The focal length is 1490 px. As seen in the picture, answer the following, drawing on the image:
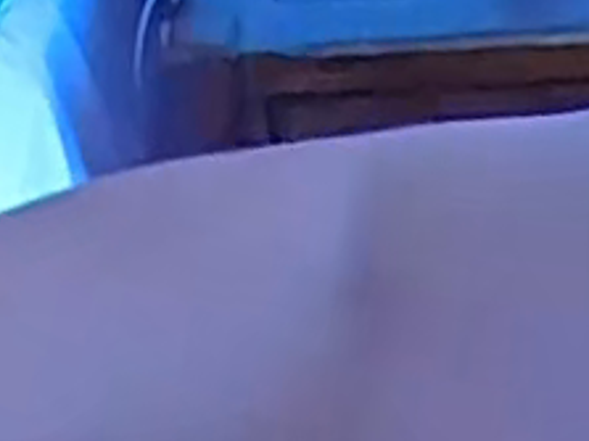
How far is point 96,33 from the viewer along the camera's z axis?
1127 mm

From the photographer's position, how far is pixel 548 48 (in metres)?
0.891

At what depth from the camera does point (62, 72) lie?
1050mm

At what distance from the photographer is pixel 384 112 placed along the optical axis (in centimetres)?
91.3

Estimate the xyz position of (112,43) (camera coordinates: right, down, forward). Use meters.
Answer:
(-0.141, -0.137, 1.144)

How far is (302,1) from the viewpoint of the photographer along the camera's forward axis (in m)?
0.969

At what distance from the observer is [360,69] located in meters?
0.908

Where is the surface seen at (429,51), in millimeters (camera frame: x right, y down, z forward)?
(81, -102, 901)

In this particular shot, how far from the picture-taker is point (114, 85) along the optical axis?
1.128m

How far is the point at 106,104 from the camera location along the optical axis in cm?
110.6

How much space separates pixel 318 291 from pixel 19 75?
26.71 inches

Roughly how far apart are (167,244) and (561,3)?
0.639 meters

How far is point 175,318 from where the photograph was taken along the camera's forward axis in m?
0.326

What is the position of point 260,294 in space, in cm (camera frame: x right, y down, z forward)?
(-0.7, 1.6, 32.1)
